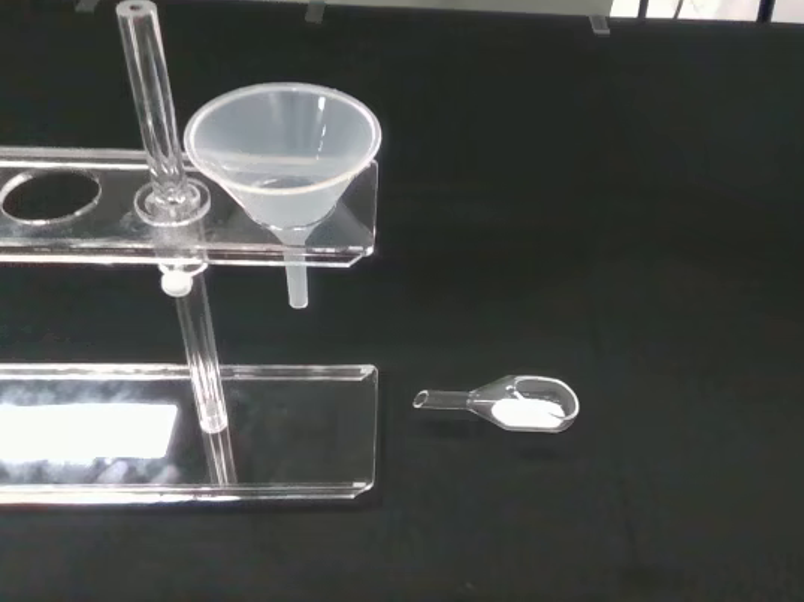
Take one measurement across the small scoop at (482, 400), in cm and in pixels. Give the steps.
Actual span ≈ 10.7 cm
Opposite edges: (414, 398), (579, 405)
Span in the image = √((579 - 414)² + (405 - 398)²) = 165 px
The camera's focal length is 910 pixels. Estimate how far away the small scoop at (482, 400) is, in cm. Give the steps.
Depth = focal length · actual span / span in the image = 910 · 10.7 / 165 = 59.0 cm
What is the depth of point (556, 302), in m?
0.679
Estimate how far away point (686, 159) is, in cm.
83.6
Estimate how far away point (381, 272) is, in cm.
68.7
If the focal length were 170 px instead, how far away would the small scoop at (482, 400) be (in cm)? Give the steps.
Depth = focal length · actual span / span in the image = 170 · 10.7 / 165 = 11.0 cm
